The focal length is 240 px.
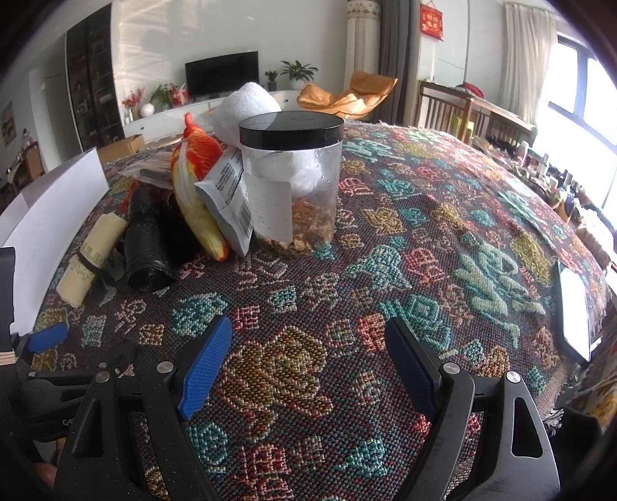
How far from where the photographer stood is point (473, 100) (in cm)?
127.0

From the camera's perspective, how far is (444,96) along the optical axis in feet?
5.482

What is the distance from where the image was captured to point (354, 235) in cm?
24.8

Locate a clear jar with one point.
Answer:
[295,184]

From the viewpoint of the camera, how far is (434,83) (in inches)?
63.89

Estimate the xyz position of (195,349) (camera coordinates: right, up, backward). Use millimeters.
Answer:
(-41, -35, -78)

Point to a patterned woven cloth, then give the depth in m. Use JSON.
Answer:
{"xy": [443, 231], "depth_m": 0.250}

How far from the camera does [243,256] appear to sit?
21.9 cm

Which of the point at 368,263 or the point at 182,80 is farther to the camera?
the point at 182,80

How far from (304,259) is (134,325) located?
17.3cm

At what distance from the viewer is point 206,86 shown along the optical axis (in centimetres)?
211.6

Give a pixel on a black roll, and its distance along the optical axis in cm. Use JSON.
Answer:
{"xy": [148, 242], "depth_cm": 17.8}

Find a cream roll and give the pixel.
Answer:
(90, 260)

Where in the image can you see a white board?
(50, 208)

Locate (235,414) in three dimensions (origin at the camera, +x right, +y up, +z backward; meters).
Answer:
(-0.045, -0.102, -0.124)

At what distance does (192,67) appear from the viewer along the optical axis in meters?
1.898

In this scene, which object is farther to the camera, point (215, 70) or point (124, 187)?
point (215, 70)

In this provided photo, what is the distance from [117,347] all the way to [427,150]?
0.649m

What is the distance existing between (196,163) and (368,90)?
7.629 ft

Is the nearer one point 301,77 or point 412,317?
point 412,317

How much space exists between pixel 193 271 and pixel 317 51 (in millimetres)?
3077

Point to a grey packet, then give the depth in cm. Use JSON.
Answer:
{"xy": [231, 197], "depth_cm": 20.2}

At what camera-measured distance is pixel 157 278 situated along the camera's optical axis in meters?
0.183
